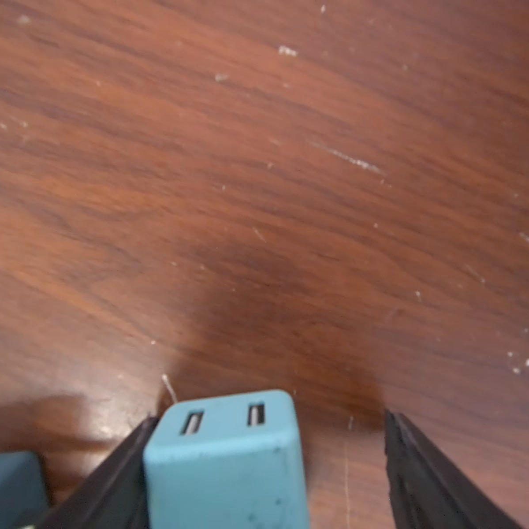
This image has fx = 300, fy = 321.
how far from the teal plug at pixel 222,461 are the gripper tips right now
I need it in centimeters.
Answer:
2.9 centimetres from the fingertips.
